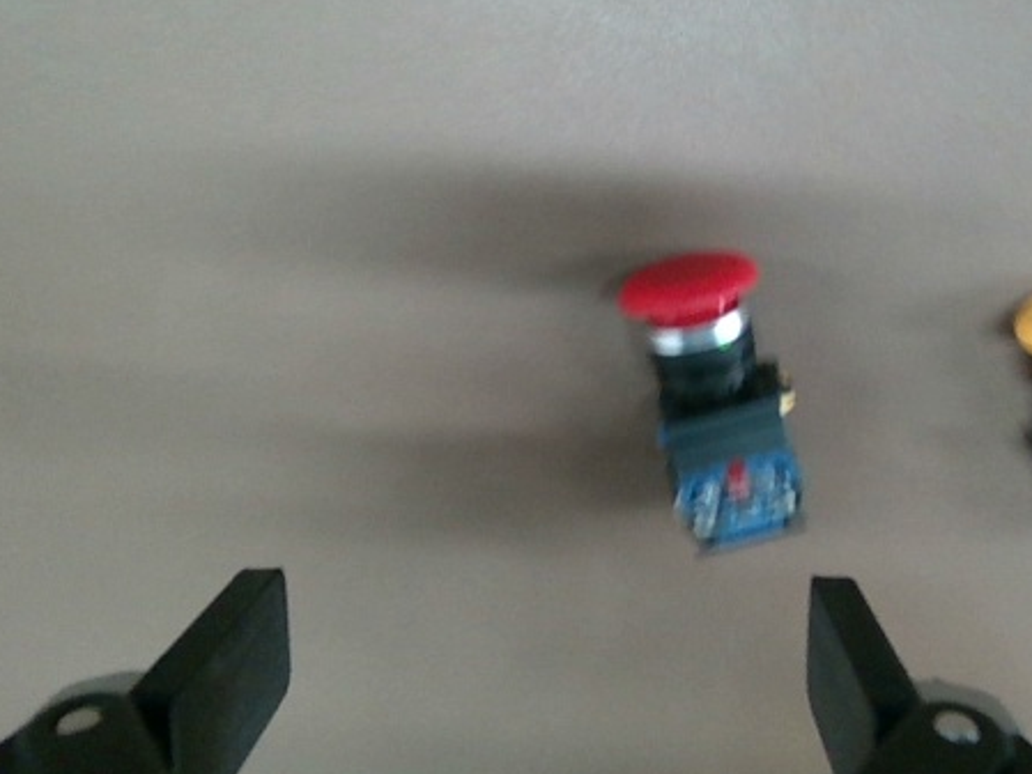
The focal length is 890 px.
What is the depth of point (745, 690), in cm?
28.8
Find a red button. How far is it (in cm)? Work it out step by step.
Position in the image: (683, 292)
Edge pixels: (622, 305), (757, 275)
Size in pixels = sqrt((757 - 622)**2 + (305 - 275)**2) = 138 px
Physical size ~ 3.7 cm
Distance from the camera = focal length * physical size / size in pixels = 890 * 3.7 / 138 = 23.9 cm
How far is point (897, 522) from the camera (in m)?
0.276
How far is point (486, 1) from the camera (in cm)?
24.4
